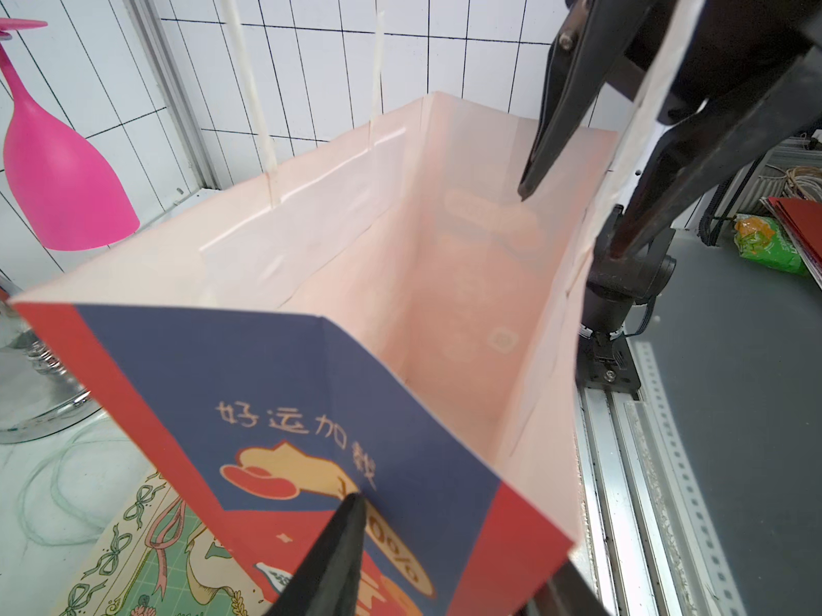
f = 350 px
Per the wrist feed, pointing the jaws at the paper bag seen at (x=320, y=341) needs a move up.
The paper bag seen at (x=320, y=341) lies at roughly seven centimetres from the camera.
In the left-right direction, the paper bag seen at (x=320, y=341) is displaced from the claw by two centimetres to the left.
